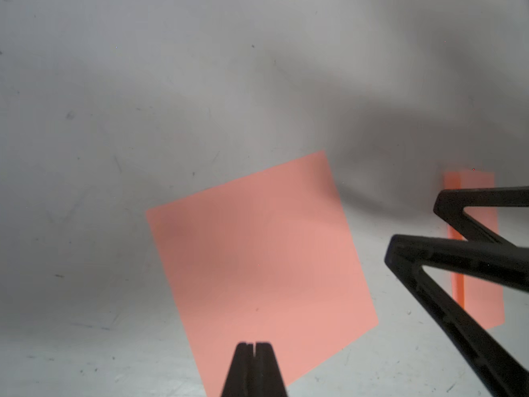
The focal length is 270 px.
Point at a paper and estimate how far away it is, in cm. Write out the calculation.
Position in the image: (261, 258)
Endpoints: (233, 180), (300, 377)
Span in the image = √((300 − 233)² + (377 − 180)²) = 208 px
Real span ≈ 11.6 cm
Depth = focal length × real span / span in the image = 270 × 11.6 / 208 = 15.1 cm
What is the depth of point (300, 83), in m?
0.18
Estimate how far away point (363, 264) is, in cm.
18.2
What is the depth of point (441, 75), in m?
0.22
